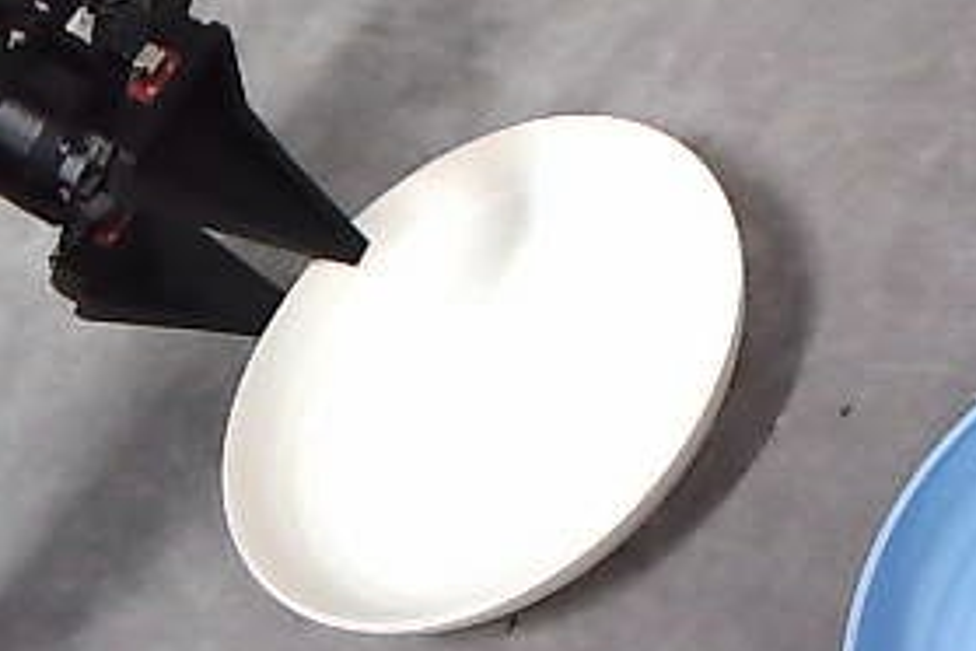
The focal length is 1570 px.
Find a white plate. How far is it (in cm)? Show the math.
Position in the image: (470, 404)
Endpoints: (276, 593), (704, 165)
Span in pixels = √((704 - 276)² + (593 - 165)²) = 605 px
True span ≈ 19.4 cm
Depth = focal length · true span / span in pixels = 1570 · 19.4 / 605 = 50.3 cm
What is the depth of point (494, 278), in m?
0.566
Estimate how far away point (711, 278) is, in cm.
49.4
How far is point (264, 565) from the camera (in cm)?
50.5
